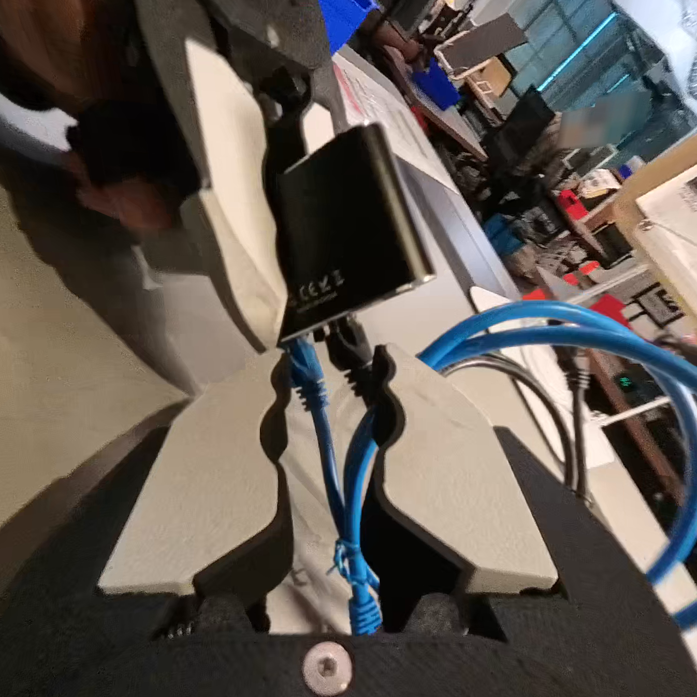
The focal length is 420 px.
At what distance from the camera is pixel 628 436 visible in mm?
1470

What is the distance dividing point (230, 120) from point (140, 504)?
0.115 meters

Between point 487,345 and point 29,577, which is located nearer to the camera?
point 29,577

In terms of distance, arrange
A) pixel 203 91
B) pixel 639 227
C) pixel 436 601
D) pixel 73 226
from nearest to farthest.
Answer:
pixel 436 601, pixel 203 91, pixel 73 226, pixel 639 227

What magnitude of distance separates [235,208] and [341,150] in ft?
0.122

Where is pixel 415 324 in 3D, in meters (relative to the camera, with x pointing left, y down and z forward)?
(-0.056, -0.017, 0.356)

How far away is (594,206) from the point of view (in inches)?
199.71

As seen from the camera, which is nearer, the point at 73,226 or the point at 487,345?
the point at 487,345

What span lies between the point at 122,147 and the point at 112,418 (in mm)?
93

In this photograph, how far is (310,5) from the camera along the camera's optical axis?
0.558 feet

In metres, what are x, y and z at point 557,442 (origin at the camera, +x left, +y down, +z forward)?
(-0.205, 0.095, 0.411)

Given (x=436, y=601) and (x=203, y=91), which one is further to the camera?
(x=203, y=91)

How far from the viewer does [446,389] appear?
107 millimetres

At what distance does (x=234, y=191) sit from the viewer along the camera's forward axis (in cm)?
13.0

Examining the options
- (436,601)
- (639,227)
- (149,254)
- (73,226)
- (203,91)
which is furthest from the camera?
(639,227)

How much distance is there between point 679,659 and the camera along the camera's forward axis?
0.172 ft

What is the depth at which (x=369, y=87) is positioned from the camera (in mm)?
701

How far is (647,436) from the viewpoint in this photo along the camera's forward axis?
137.2cm

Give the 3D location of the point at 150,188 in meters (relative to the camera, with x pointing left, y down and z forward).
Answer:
(0.064, -0.051, 0.138)

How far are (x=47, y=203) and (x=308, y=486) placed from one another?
174mm

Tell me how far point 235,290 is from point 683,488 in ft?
5.480

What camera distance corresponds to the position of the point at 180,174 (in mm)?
126

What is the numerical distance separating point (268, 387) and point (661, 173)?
560mm
